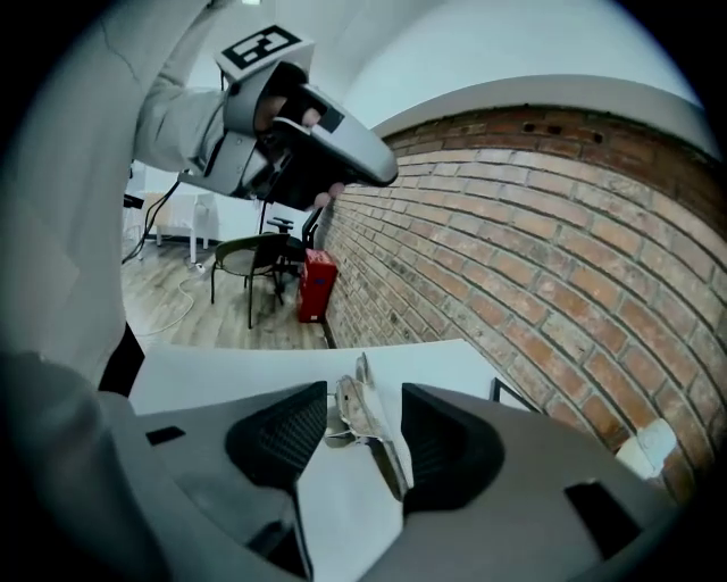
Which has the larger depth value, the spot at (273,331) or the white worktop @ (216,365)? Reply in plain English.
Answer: Farther: the spot at (273,331)
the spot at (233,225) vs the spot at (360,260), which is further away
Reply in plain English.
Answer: The more distant is the spot at (233,225).
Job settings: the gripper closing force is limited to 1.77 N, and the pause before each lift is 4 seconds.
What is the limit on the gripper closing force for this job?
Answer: 1.77 N.
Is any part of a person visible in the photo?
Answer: Yes, a person is partly visible.
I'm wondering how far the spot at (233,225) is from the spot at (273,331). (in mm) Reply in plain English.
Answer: Just about 1811 millimetres.
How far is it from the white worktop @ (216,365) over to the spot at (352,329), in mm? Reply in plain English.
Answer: roughly 820 millimetres
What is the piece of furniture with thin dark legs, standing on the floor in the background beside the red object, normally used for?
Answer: Sitting on.
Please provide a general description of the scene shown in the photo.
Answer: The photo is a wide-angle view from a gripper whose dark-tipped jaws are positioned over a white surface, with a pale, irregularly shaped item between them. A person in light clothing holds another handheld device bearing a black-and-white square marker. A brick wall lies to the right, and a chair and a red box-like object stand on a wood-look floor in the background.
